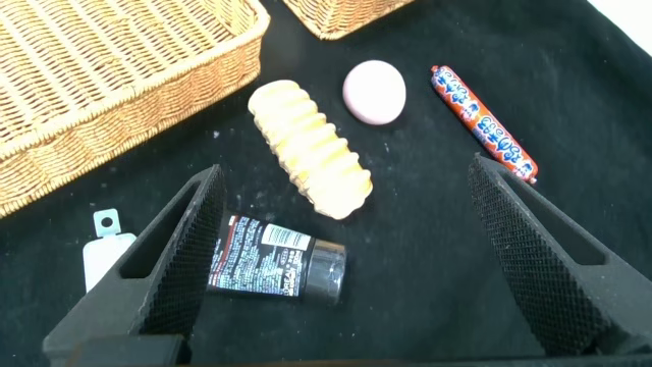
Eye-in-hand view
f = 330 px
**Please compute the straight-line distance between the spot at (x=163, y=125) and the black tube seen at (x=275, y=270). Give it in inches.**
7 inches

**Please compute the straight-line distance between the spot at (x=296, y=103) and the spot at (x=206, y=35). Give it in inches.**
5 inches

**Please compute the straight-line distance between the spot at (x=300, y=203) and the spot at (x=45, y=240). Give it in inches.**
8 inches

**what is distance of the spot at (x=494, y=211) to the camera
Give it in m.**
0.11 meters

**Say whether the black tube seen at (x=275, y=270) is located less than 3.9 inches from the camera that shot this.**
nope

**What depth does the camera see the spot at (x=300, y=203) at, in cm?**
31 centimeters

